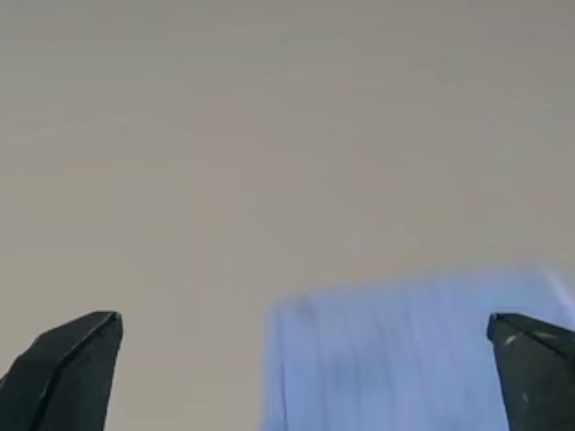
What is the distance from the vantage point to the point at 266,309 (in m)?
0.34

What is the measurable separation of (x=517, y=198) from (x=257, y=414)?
207 millimetres

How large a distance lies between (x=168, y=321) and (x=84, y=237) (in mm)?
96

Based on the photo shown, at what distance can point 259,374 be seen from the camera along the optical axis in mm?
304

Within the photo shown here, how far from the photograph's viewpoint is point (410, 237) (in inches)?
15.04

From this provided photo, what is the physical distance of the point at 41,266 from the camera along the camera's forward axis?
382mm

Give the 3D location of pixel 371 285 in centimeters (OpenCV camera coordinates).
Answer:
(4.1, 3.5, 35.0)

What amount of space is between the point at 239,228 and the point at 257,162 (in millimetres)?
73

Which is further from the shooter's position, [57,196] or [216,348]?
[57,196]

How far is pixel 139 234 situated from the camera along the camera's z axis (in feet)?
1.31

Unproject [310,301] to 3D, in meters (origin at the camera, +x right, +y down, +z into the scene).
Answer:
(0.011, 0.043, 0.343)

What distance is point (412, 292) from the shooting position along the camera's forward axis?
0.34 m

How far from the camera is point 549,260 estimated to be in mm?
360

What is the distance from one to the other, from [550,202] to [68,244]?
0.896 feet

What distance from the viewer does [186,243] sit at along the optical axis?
1.283 feet

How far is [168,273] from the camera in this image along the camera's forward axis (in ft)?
1.21

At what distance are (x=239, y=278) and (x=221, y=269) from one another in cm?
1.3

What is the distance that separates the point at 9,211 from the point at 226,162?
142mm

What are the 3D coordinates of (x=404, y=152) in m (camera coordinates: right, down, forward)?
(0.074, -0.039, 0.458)
